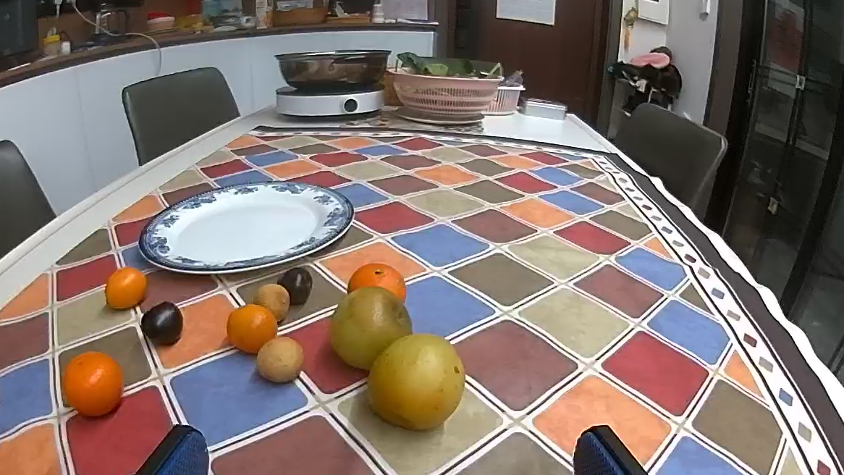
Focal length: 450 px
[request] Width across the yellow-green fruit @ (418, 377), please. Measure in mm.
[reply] 46 millimeters
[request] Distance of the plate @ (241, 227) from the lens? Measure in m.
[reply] 0.434 meters
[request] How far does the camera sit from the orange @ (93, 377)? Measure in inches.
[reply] 8.2 inches
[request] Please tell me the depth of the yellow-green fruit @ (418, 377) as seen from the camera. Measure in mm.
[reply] 206 millimeters
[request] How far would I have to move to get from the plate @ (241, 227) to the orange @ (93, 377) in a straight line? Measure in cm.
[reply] 25.5 centimeters
